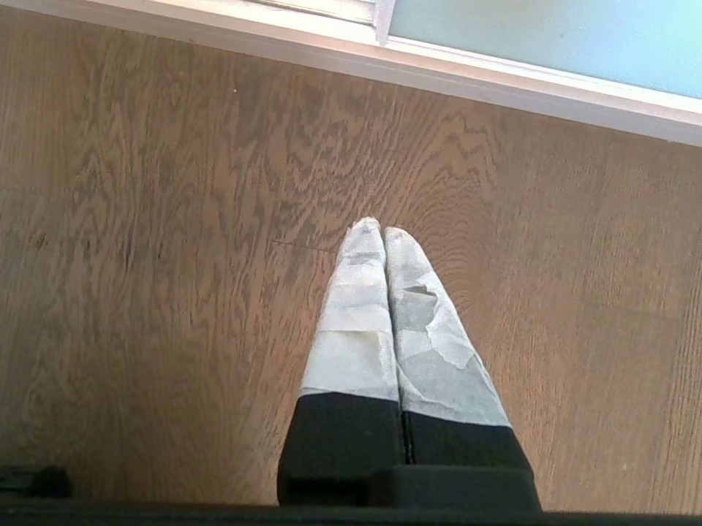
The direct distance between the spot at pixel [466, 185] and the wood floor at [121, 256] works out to 18 inches.
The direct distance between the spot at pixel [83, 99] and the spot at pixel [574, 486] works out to 32 inches.
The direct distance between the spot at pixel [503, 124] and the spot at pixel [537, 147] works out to 2 inches.
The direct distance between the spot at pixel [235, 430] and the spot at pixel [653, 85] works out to 25 inches.
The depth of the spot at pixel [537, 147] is 24 inches.
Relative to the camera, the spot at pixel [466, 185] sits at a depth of 24 inches.
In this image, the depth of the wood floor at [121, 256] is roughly 23 inches.
